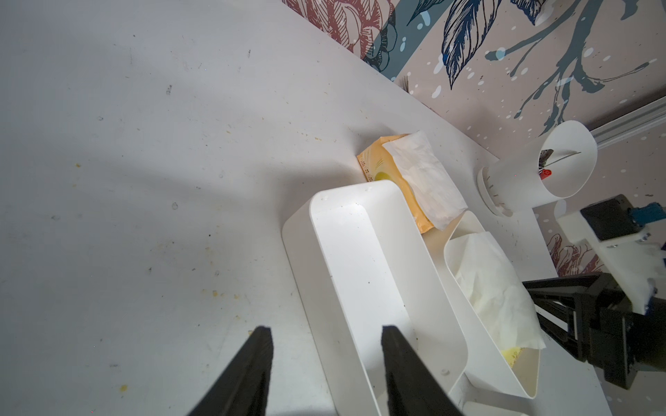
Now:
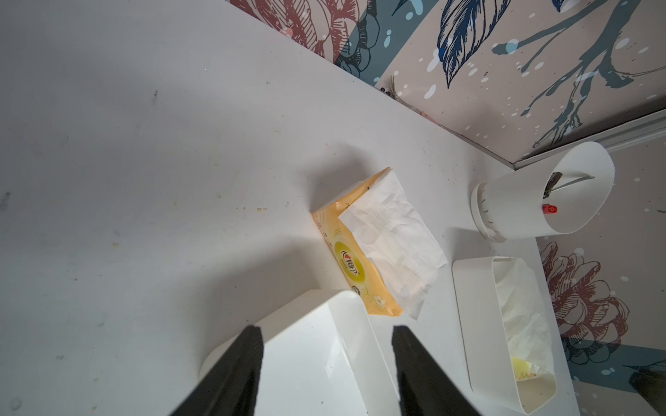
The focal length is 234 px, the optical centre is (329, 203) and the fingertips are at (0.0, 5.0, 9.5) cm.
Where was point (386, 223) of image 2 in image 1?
[418, 162]
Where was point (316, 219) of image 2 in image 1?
[360, 158]
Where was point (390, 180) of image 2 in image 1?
[420, 135]
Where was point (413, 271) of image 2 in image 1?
[439, 203]
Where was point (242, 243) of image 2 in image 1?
[307, 157]
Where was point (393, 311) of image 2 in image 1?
[422, 227]
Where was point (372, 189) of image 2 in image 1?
[407, 137]
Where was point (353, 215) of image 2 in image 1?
[393, 148]
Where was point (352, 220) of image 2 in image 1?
[393, 150]
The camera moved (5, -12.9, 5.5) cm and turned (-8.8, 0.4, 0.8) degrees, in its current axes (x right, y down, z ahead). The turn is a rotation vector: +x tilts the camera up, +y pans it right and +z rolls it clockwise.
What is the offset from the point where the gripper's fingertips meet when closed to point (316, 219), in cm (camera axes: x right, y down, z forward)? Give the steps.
Same point in image 1: (360, 158)
Lens distortion: small
Corrected for the turn = (360, 158) rotated by (8.8, -0.4, -0.8) degrees = (359, 119)
Shift in y = 119 - 219 = -100 px
Pixels from centre = 119 - 203 = -84 px
Depth = (focal length * move down - pixels from centre * move ahead) / shift = (234 * (-12.9) - (-84) * 5.5) / (-100) = (-3018.6 - (-462)) / (-100) = -2556.6 / (-100) = 25.6 cm
Right of the camera: about -1.4 cm
Down from the camera: about 1.6 cm
From the fingertips = (right, down, depth) - fingertips = (-1.4, 1.6, 25.6) - (0.0, 5.0, 9.5) = (-1.4, -3.4, 16.1) cm
Between the fingers? no
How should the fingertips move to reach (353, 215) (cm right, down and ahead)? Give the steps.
Same point in image 1: (393, 148)
Lens distortion: small
Corrected for the turn = (393, 148) rotated by (8.8, -0.4, -0.8) degrees = (393, 108)
Shift in y = 108 - 215 = -107 px
Pixels from centre = 108 - 203 = -95 px
Depth = (focal length * move down - pixels from centre * move ahead) / shift = (234 * (-12.9) - (-95) * 5.5) / (-107) = (-3018.6 - (-522.5)) / (-107) = -2496.1 / (-107) = 23.3 cm
Right of the camera = (x - centre x) * depth / focal length = (353 - 329) * 23.3 / 234 = 2.4 cm
Down from the camera = (y - centre y) * depth / focal length = (215 - 203) * 23.3 / 234 = 1.2 cm
From the fingertips = (right, down, depth) - fingertips = (2.4, 1.2, 23.3) - (0.0, 5.0, 9.5) = (2.4, -3.8, 13.8) cm
Between the fingers? no
